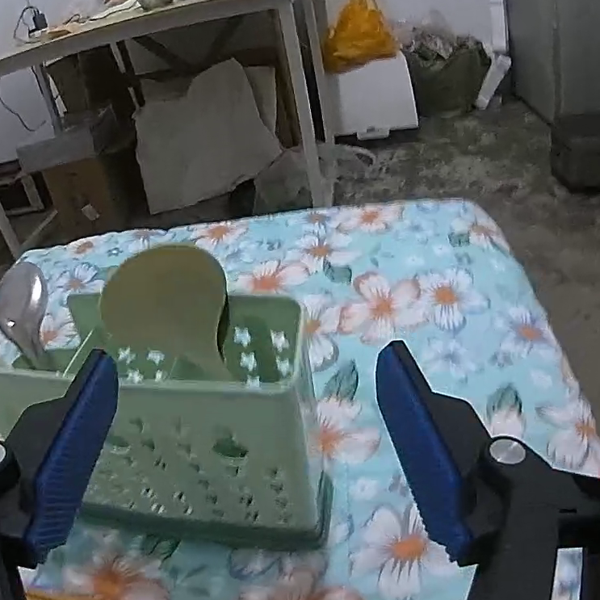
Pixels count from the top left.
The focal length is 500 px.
Q: For reaching the green perforated utensil holder located at (199,427), does the beige spoon located at (168,304) go up or down in the picture?
(a) up (b) down
A: (b) down
Q: Is the 4.2 cm opening of the gripper too small for the beige spoon located at (168,304)?
(a) Yes (b) No
A: (a) Yes
